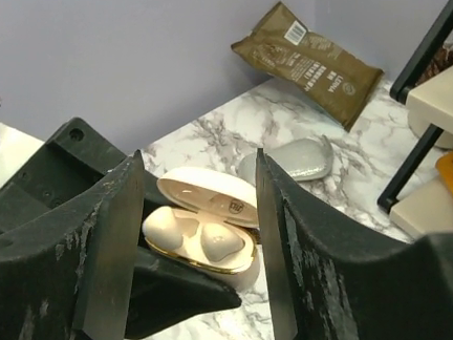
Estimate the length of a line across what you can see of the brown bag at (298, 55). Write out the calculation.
Actual size ≈ 27.0 cm
Endpoints: (256, 27), (365, 101)
Size in the image = √((365 - 256)² + (101 - 27)²) = 132 px
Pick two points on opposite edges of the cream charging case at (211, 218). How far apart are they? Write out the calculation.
Actual size ≈ 4.2 cm
Endpoints: (190, 265), (232, 176)
Size in the image = √((232 - 190)² + (265 - 176)²) = 98 px
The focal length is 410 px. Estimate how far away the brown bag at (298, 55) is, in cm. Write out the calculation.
Depth = focal length × actual size / size in the image = 410 × 27.0 / 132 = 83.9 cm
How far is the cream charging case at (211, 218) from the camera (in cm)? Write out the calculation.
Depth = focal length × actual size / size in the image = 410 × 4.2 / 98 = 17.6 cm
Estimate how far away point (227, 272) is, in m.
0.171
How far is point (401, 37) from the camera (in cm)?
78.4
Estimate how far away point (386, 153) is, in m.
0.697
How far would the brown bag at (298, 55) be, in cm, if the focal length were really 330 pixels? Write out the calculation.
Depth = focal length × actual size / size in the image = 330 × 27.0 / 132 = 67.5 cm
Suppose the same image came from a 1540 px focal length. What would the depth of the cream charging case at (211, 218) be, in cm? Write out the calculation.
Depth = focal length × actual size / size in the image = 1540 × 4.2 / 98 = 66.0 cm
